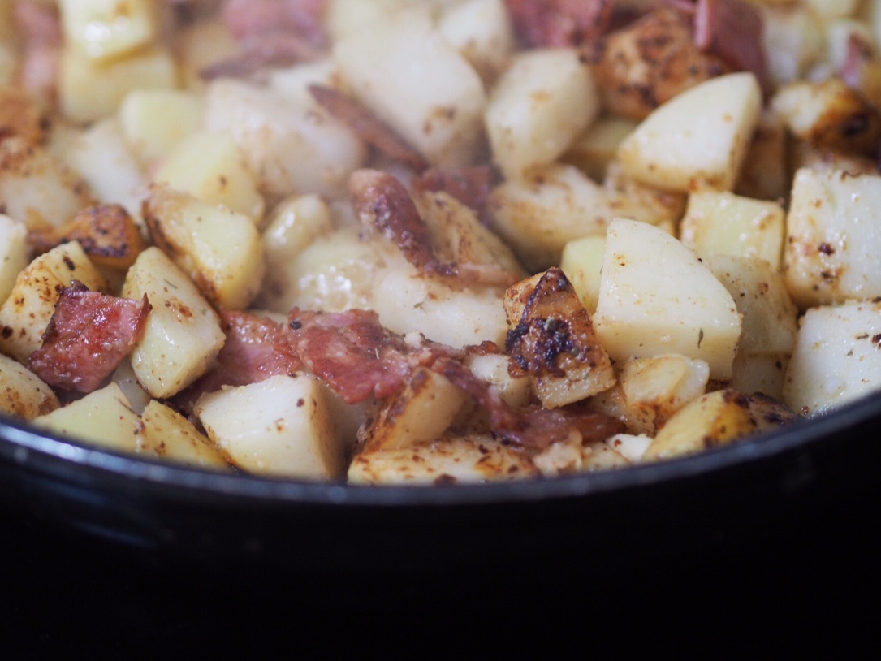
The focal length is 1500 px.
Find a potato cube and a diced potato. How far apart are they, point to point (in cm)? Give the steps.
Potato cube: pixel (662, 301), depth ≈ 23.4 cm
Diced potato: pixel (442, 462), depth ≈ 22.1 cm
Gap in the image plane ≈ 4.2 cm
Depth gap = 23.4 - 22.1 = 1.3 cm
Distance = √(gap in the image plane² + depth gap²) = √(4.2² + 1.3²) = 4.4 cm
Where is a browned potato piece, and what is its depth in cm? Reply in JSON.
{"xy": [649, 63], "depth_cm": 28.3}
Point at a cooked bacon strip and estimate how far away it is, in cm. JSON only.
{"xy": [553, 425], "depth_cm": 22.8}
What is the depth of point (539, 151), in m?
0.278
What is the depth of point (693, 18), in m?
0.292
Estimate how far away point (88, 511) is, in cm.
20.5
